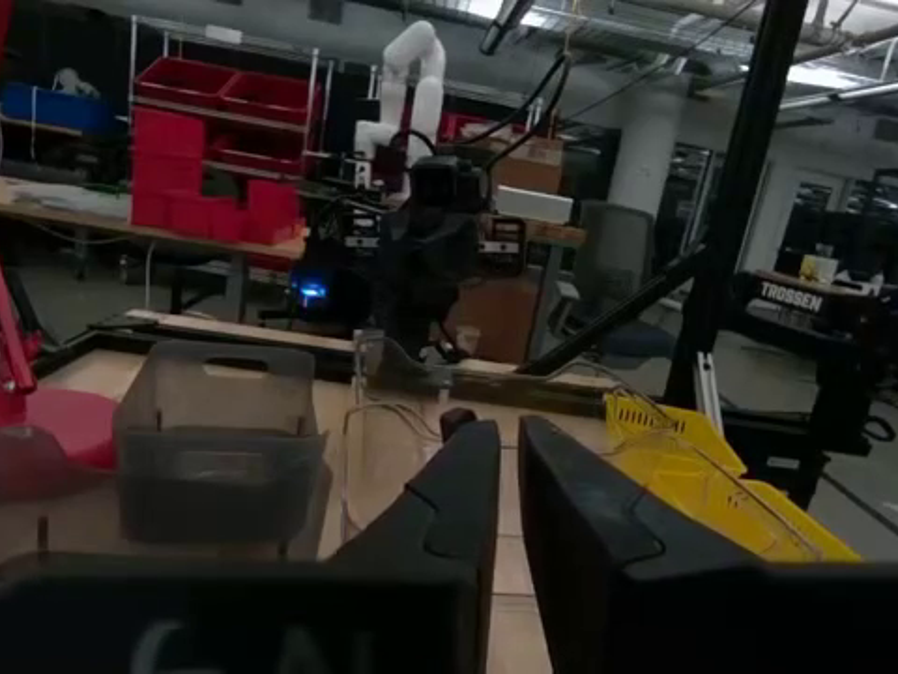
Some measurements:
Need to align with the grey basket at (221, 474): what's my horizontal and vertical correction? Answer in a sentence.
To line the gripper up with the grey basket at (221, 474), it should move 16.2 centimetres left and 15.4 centimetres down.
